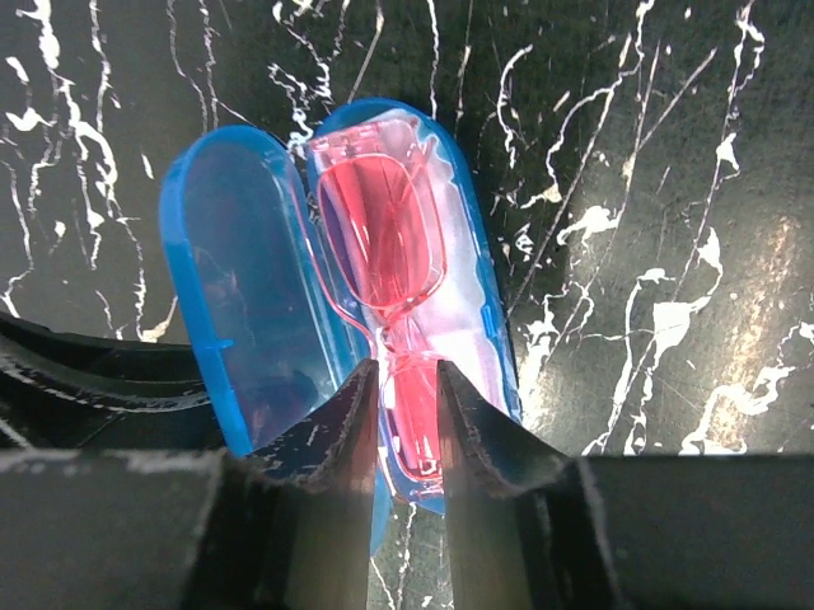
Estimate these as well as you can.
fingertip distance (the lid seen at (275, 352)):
4.9 centimeters.
